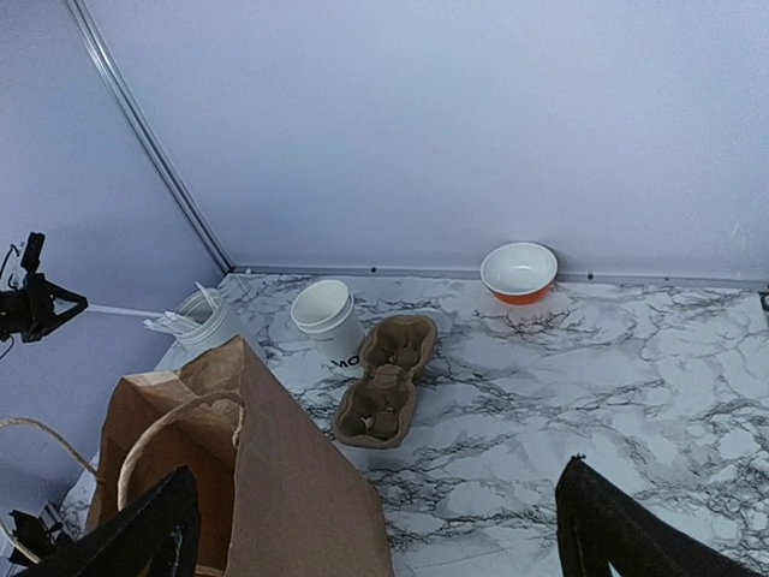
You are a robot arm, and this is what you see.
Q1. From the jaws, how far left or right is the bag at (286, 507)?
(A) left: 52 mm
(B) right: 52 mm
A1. (A)

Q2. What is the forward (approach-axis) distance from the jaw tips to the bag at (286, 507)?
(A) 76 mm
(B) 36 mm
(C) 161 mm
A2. (A)

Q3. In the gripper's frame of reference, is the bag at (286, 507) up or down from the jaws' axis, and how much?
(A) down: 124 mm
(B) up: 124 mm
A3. (A)

